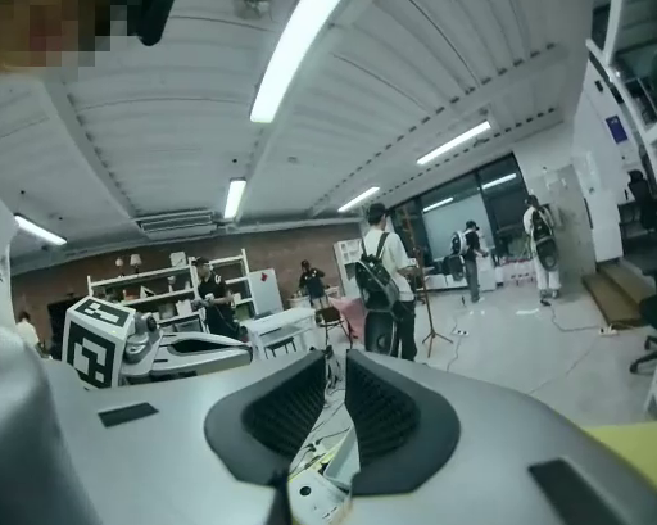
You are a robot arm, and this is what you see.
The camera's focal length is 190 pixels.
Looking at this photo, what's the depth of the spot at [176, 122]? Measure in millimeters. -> 1357 millimeters
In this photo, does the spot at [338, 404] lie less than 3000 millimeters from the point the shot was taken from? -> yep
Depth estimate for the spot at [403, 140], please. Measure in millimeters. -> 2609 millimeters
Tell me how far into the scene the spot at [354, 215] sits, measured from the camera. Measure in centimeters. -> 532.7 centimeters
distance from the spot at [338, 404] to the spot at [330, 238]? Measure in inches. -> 168.3 inches
